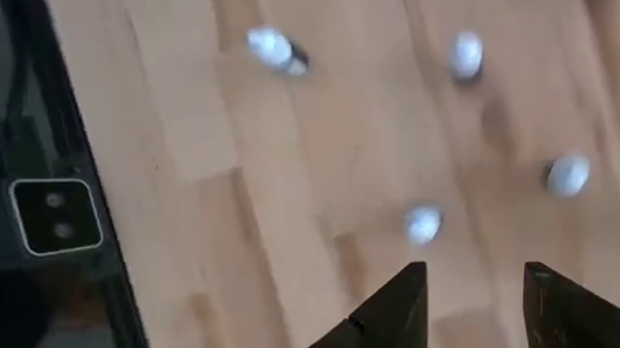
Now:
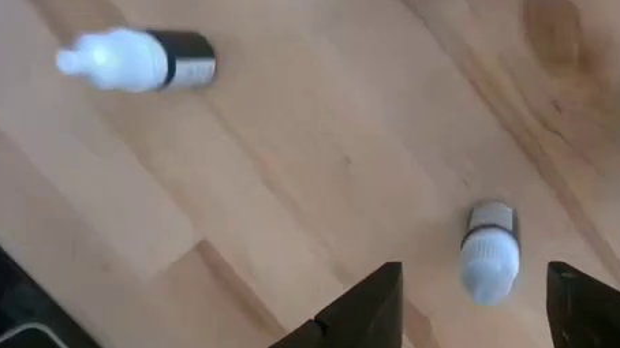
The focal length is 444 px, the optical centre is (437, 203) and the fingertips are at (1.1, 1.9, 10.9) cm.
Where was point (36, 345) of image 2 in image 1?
[79, 196]
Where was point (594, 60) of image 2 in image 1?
[509, 148]
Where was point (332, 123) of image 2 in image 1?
[358, 128]
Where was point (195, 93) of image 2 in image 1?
[284, 79]
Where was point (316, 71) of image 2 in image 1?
[362, 97]
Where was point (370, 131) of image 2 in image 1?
[378, 141]
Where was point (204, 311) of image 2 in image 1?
[212, 220]
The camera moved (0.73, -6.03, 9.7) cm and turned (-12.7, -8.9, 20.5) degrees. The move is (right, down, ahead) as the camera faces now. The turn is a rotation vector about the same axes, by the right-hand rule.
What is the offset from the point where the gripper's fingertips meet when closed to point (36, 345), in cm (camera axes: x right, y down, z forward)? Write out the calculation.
In image 1: (79, 196)
Lens distortion: small
Without the rotation = (79, 196) rotated by (12.7, 8.9, -20.5) degrees = (182, 207)
Disparity in x = 182 − 36 = 146 px
Pixels from centre = 182 − 437 = -255 px
Depth = (focal length × move right − pixels from centre × move ahead) ÷ disparity = (444 × 0.73 − (-255) × 9.7) ÷ 146 = (324.12 − (-2473.5)) ÷ 146 = 2797.62 ÷ 146 = 19.2 cm
Right of the camera ≈ -17.6 cm
Down from the camera ≈ 6.2 cm
From the fingertips = (right, down, depth) − fingertips = (-17.6, 6.2, 19.2) − (1.1, 1.9, 10.9) = (-18.7, 4.3, 8.3) cm
If I closed now, would that point be between the fingertips? no
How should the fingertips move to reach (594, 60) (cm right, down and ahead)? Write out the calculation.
In image 1: (509, 148)
Lens distortion: small
Without the rotation = (509, 148) rotated by (12.7, 8.9, -20.5) degrees = (543, 4)
Disparity in y = 4 − 60 = -56 px
Pixels from centre = 4 − 203 = -199 px
Depth = (focal length × move down − pixels from centre × move ahead) ÷ disparity = (444 × (-6.03) − (-199) × 9.7) ÷ (-56) = (-2677.32 − (-1930.3)) ÷ (-56) = -747.02 ÷ (-56) = 13.3 cm
Right of the camera = (x − centre x) × depth ÷ focal length = (594 − 437) × 13.3 ÷ 444 = 4.7 cm
Down from the camera = (y − centre y) × depth ÷ focal length = (60 − 203) × 13.3 ÷ 444 = -4.3 cm
From the fingertips = (right, down, depth) − fingertips = (4.7, -4.3, 13.3) − (1.1, 1.9, 10.9) = (3.6, -6.2, 2.4) cm
If I closed now, would that point be between the fingertips? no
